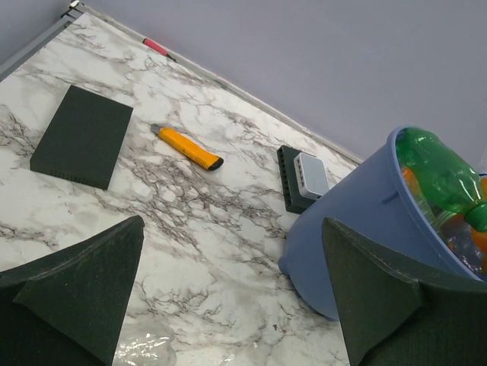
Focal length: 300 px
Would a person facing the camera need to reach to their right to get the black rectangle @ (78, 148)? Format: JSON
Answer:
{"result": "yes"}
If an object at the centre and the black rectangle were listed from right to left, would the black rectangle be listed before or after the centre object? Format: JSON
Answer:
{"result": "after"}
